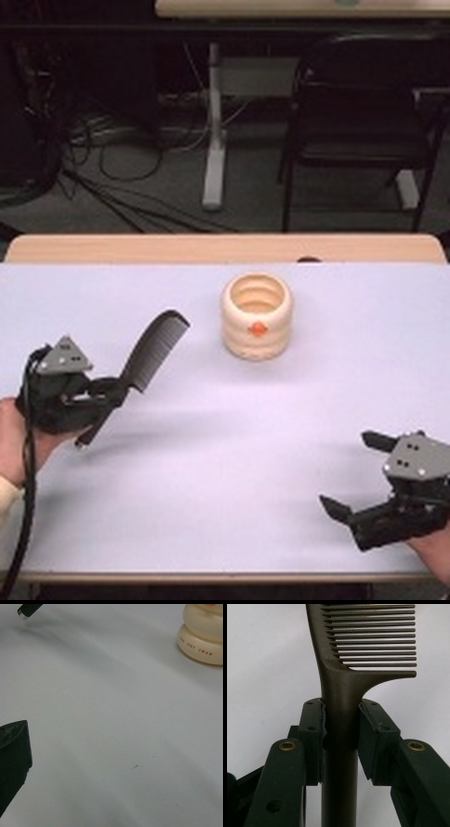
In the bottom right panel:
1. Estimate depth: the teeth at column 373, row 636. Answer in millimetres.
99 mm
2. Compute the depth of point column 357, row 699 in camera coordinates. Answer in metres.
0.099 m
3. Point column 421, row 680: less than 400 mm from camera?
yes
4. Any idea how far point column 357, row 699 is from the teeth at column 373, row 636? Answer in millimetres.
32 mm
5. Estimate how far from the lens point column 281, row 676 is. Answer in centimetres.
20.5 cm
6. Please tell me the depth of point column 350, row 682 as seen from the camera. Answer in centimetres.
9.6 cm
